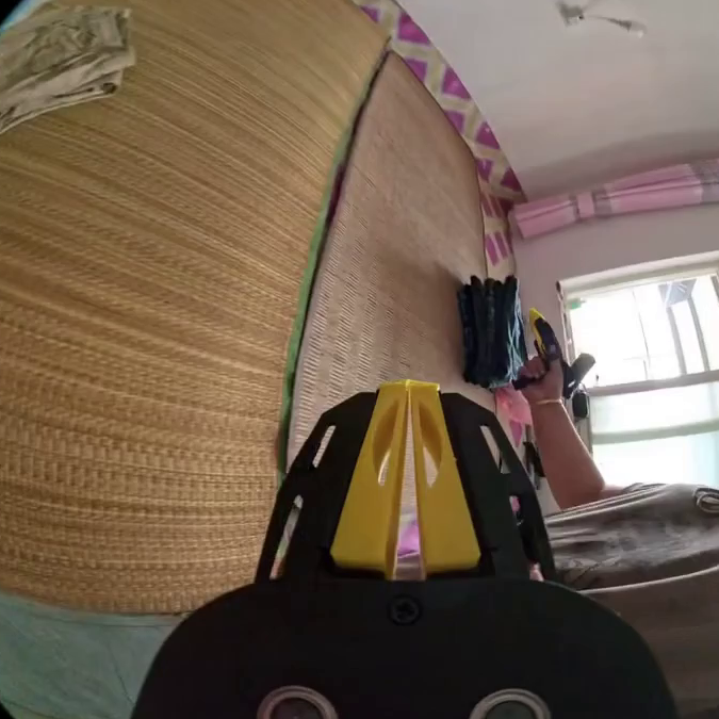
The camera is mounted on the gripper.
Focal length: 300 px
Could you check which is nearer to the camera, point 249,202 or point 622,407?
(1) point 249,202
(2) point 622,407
1
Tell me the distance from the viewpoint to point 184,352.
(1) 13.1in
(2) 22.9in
1
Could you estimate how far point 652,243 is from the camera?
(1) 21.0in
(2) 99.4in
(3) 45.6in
3
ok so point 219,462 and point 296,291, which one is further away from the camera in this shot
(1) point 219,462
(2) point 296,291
2
